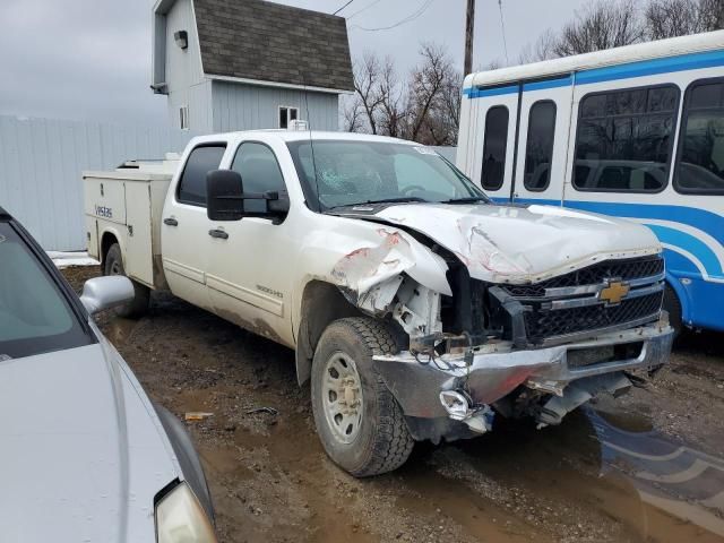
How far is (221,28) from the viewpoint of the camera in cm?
1814

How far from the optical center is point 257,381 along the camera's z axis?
15.8 ft

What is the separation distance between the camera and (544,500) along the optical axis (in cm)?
321

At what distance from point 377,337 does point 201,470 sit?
1266mm

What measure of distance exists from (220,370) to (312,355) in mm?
1565

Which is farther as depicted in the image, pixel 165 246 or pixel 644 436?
pixel 165 246

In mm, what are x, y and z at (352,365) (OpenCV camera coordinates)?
(-55, 538, 3305)

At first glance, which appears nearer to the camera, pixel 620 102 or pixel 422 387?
pixel 422 387

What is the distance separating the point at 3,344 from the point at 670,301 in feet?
18.0

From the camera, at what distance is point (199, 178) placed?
17.1 feet

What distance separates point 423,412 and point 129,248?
4345 millimetres

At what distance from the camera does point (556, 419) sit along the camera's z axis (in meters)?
3.14

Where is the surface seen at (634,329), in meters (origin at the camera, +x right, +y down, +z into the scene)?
(1.59, 0.34, 3.38)

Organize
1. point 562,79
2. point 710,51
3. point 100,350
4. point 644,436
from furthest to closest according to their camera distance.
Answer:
point 562,79, point 710,51, point 644,436, point 100,350

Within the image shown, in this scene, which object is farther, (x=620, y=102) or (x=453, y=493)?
(x=620, y=102)

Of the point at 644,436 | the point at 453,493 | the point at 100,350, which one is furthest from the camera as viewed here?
the point at 644,436

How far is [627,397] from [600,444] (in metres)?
0.96

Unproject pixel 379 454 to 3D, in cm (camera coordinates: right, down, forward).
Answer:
(9, 98, 311)

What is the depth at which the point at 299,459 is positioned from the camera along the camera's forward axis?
3594mm

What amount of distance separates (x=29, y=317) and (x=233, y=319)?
235cm

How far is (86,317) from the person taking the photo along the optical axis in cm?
249

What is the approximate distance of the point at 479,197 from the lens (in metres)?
4.56

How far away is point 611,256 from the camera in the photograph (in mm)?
3123
